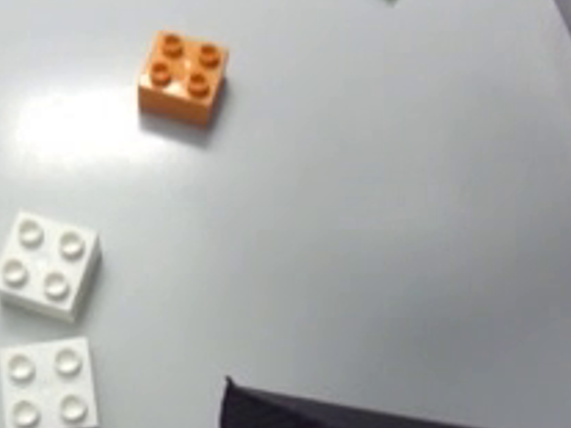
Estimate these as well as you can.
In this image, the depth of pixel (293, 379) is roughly 9.1 in.
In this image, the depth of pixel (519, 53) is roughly 12.8 in.
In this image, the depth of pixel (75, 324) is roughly 8.7 in.
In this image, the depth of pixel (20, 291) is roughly 8.0 in.
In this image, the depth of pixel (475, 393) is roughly 9.6 in.
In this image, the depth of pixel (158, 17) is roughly 11.2 in.
